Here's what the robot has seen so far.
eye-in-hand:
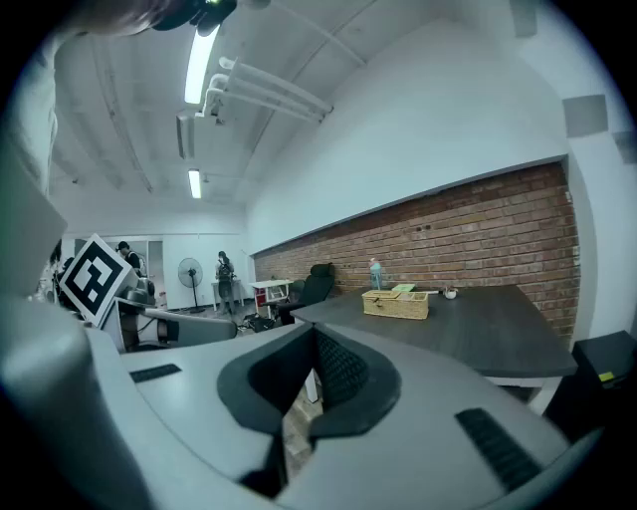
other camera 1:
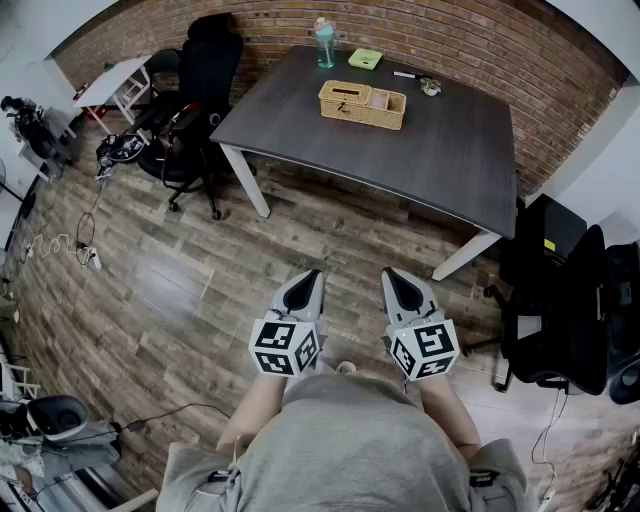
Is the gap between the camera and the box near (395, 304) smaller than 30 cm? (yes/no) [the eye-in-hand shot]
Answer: no
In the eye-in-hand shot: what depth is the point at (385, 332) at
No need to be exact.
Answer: 52 cm
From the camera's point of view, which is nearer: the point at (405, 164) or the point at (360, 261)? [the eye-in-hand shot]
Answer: the point at (405, 164)
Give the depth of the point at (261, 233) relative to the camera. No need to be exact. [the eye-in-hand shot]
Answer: 344 cm
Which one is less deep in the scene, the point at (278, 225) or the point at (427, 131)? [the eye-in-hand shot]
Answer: the point at (427, 131)
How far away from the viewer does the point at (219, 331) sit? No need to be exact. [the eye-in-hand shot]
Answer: 12 cm
